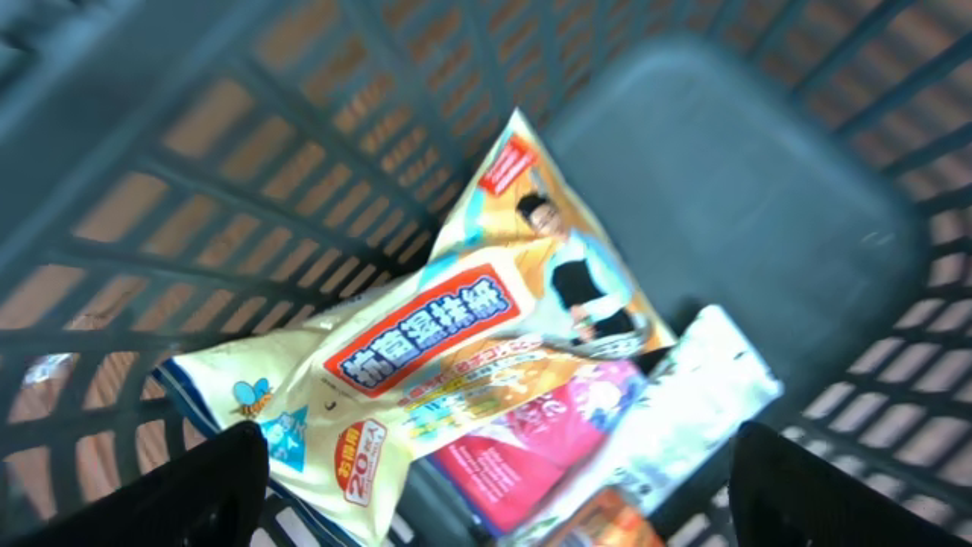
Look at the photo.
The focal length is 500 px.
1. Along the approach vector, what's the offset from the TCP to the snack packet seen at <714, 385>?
approx. 6.1in
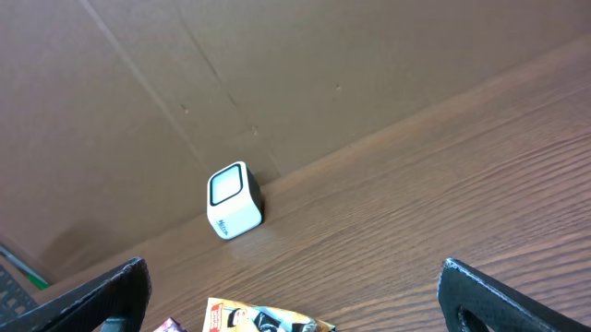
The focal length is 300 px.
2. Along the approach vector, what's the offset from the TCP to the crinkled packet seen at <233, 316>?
approx. 4.9in
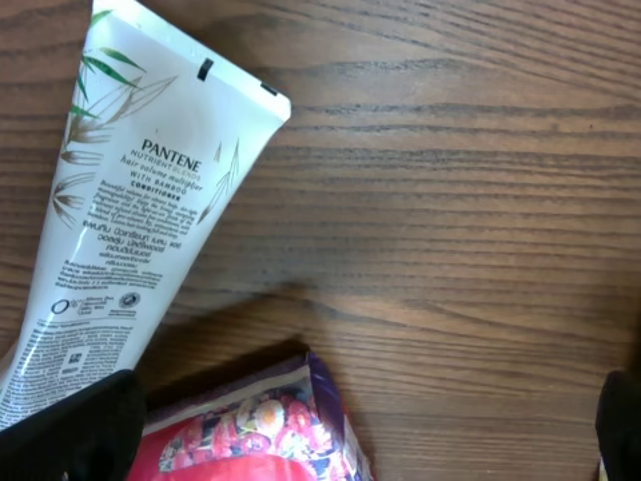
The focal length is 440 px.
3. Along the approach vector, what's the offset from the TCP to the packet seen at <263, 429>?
approx. 2.2in
